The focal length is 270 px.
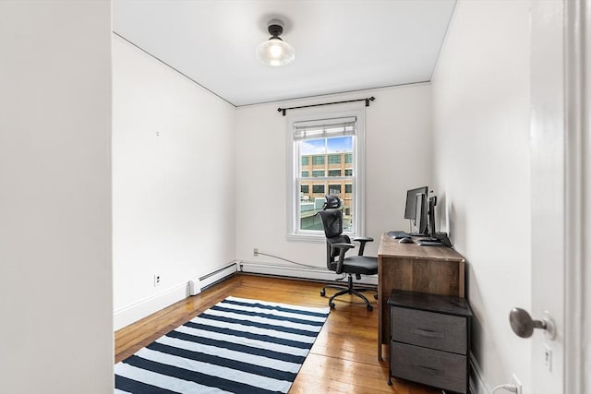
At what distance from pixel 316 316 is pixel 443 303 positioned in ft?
4.43

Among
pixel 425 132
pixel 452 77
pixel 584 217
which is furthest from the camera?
pixel 425 132

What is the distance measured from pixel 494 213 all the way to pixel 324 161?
2.80 meters

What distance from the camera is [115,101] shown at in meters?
2.38

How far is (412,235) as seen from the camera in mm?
2695

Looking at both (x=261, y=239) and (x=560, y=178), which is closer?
(x=560, y=178)

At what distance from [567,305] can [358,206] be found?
3.27 meters

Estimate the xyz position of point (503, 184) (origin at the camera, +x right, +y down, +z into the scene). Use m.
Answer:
(0.96, -0.06, 1.23)

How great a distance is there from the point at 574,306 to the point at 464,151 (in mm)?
1629

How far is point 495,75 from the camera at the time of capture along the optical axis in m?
1.31

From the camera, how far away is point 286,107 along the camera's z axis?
404 centimetres

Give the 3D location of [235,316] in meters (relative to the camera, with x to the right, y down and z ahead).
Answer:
(-0.61, 1.23, 2.73)

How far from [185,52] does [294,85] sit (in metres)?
1.36

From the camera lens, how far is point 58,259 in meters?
0.52

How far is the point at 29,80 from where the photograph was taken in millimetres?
472

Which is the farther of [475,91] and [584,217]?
[475,91]

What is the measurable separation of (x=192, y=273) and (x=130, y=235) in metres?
1.06

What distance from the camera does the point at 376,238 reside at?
3637mm

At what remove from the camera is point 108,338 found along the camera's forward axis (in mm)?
625

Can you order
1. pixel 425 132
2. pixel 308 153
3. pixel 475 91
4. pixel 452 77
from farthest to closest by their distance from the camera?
pixel 308 153
pixel 425 132
pixel 452 77
pixel 475 91

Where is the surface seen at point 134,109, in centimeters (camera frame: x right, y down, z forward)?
(-157, -86, 259)

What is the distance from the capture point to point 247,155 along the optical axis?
427 centimetres

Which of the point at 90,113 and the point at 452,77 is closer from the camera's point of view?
the point at 90,113
